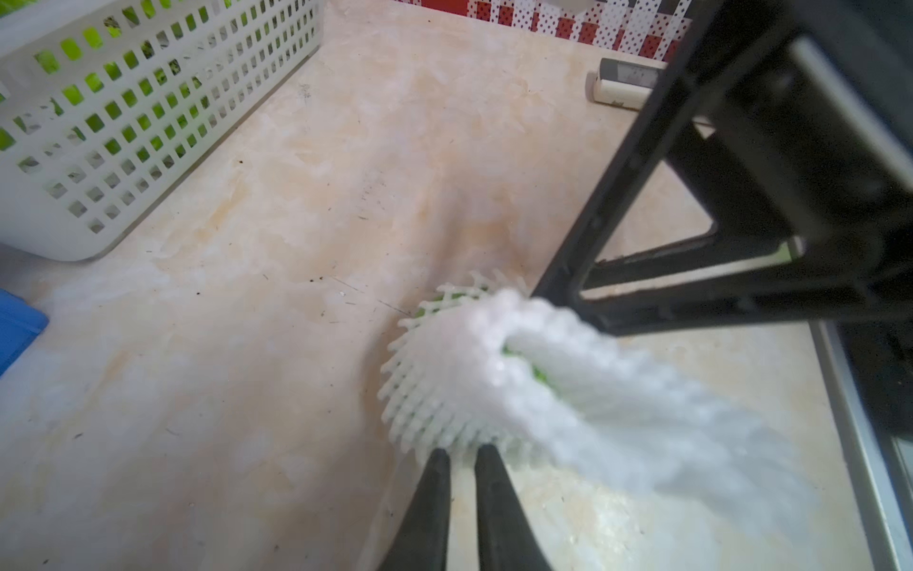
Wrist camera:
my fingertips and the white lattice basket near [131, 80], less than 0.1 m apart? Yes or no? No.
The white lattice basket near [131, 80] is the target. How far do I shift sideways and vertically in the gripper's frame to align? 0.168 m to the left / 0.100 m up.
